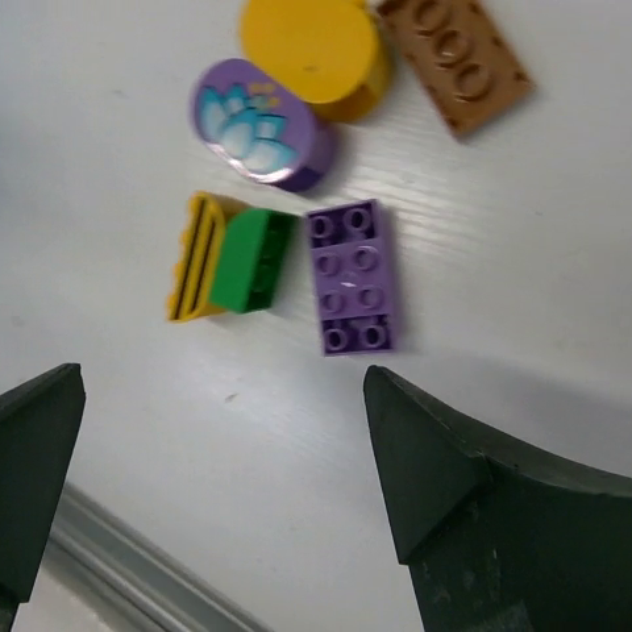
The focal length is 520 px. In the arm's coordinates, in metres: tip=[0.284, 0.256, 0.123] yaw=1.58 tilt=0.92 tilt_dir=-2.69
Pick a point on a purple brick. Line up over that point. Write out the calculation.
Purple brick: pixel (349, 236)
Going straight down, the gripper lands at: (324, 347)
Error right in the image ≈ 0.009 m
Error up in the image ≈ 0.047 m
Image right, in the arm's axes = (cos(yaw), sin(yaw)) = (cos(1.58), sin(1.58)) = (-0.009, 1.000)
Image up, in the arm's axes = (-sin(yaw), cos(yaw)) = (-1.000, -0.009)
Move = error right · image right + error up · image up = 0.009 · (-0.009, 1.000) + 0.047 · (-1.000, -0.009) = (-0.047, 0.009) m
Goal = tip + move = (0.284, 0.256) + (-0.047, 0.009) = (0.237, 0.265) m
Distance to move = √((-0.047)² + 0.009²) = 0.048 m
Lined up before moving (within 0.02 m)? 0.048 ≥ 0.02, so no
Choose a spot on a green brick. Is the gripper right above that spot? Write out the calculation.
Green brick: pixel (258, 233)
Going straight down, the gripper lands at: (324, 347)
Error right in the image ≈ -0.026 m
Error up in the image ≈ 0.048 m
Image right, in the arm's axes = (cos(yaw), sin(yaw)) = (cos(1.58), sin(1.58)) = (-0.009, 1.000)
Image up, in the arm's axes = (-sin(yaw), cos(yaw)) = (-1.000, -0.009)
Move = error right · image right + error up · image up = -0.026 · (-0.009, 1.000) + 0.048 · (-1.000, -0.009) = (-0.048, -0.026) m
Goal = tip + move = (0.284, 0.256) + (-0.048, -0.026) = (0.236, 0.230) m
Distance to move = √((-0.048)² + (-0.026)²) = 0.055 m
Lined up (within 0.02 m)? 0.055 ≥ 0.02, so no
